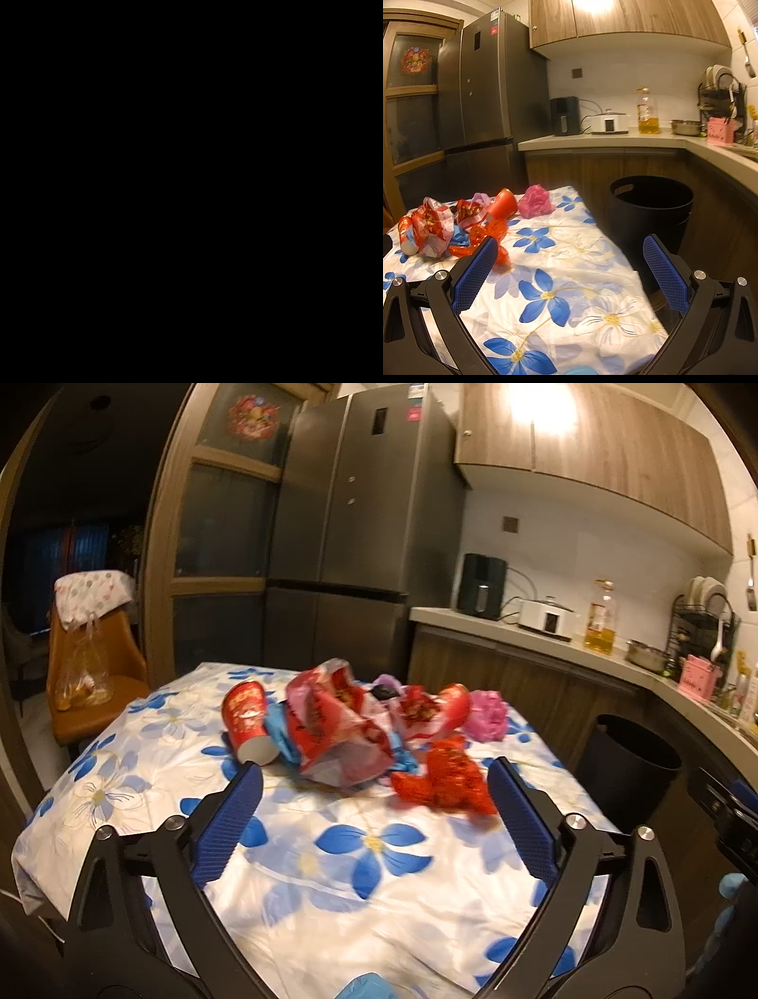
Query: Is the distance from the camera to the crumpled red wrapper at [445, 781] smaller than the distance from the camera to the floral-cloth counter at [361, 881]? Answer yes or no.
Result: No
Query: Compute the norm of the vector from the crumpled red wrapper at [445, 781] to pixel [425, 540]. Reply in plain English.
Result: I get 998 mm.
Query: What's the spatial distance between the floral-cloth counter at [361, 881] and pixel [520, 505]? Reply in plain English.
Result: Roughly 1710 mm.
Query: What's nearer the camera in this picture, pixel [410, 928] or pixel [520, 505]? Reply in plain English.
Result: Pixel [410, 928].
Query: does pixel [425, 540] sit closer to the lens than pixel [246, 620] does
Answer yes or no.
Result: Yes
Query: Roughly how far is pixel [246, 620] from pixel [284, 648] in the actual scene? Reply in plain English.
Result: That's roughly 265 mm.
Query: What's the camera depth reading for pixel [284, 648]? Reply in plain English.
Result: I'd say 1294 mm.
